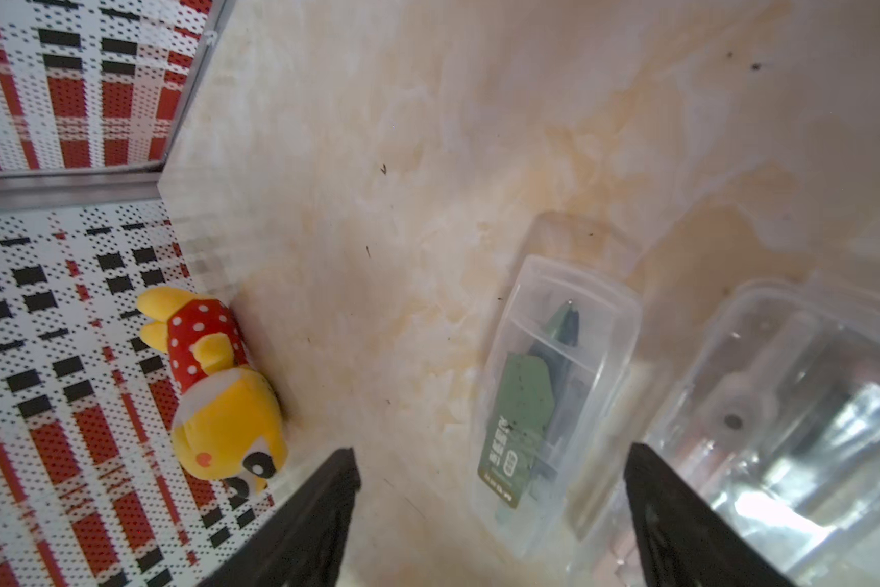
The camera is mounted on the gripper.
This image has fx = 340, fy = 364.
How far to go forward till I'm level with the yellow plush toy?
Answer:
6.0 inches
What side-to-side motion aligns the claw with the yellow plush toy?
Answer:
9.0 inches to the left
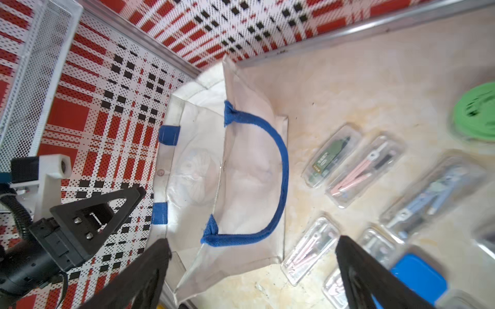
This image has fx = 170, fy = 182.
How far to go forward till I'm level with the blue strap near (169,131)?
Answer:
10.5 inches
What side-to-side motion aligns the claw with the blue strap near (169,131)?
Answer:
6.3 inches to the left
